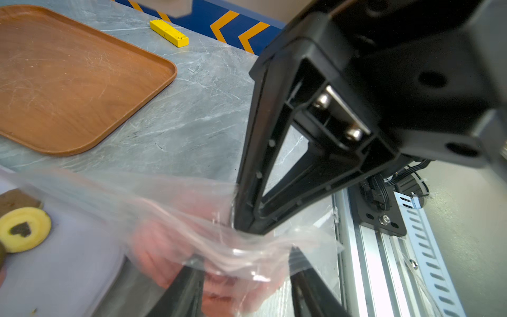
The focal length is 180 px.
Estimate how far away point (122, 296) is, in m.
0.138
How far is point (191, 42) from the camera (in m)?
0.403
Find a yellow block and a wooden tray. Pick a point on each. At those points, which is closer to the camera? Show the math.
Yellow block: at (173, 35), depth ~ 37.2 cm
Wooden tray: at (78, 79), depth ~ 25.3 cm
Depths: 25.3 < 37.2
Closer to the camera: wooden tray
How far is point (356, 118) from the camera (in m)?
0.073
